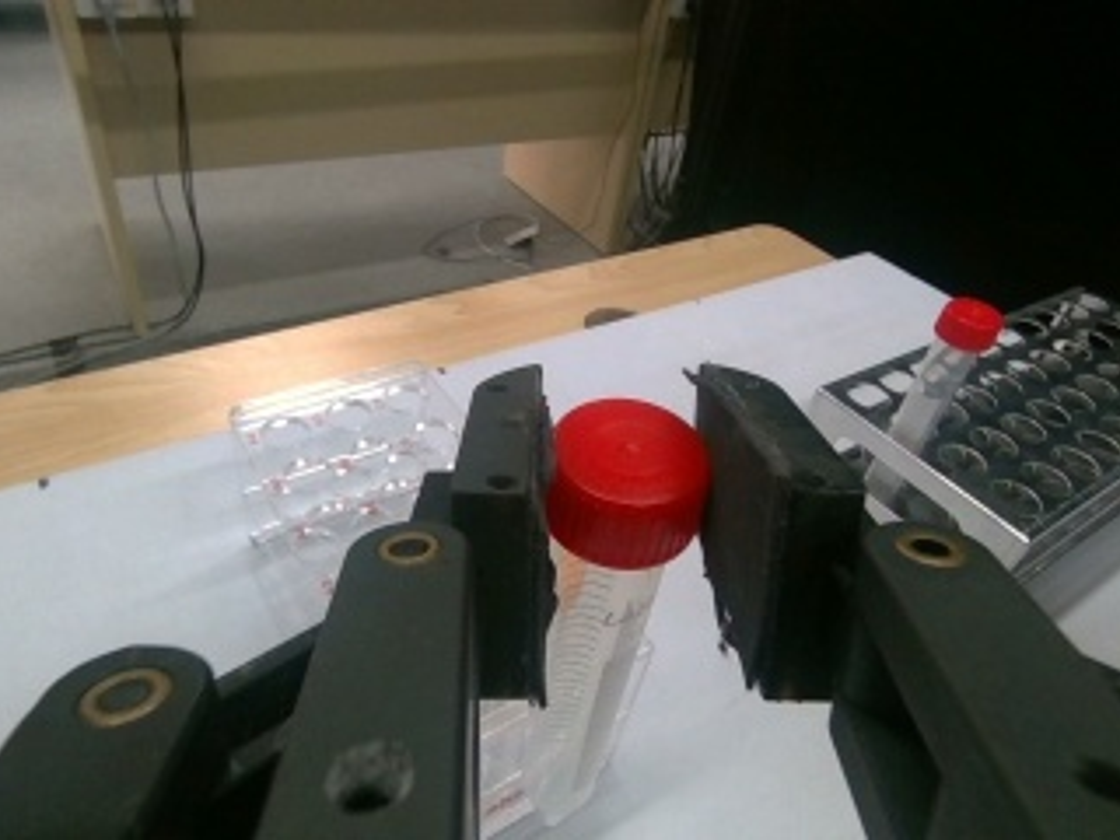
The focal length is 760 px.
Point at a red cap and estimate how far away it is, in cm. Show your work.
Location: (628, 491)
Opposite edges: (558, 474), (703, 495)
Size in the image = √((703 - 558)² + (495 - 474)²) = 147 px
Actual size ≈ 1.9 cm
Distance = focal length × actual size / size in the image = 760 × 1.9 / 147 = 9.8 cm
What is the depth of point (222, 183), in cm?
217.7
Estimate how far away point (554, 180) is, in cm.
216.3
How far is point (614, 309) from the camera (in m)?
0.549
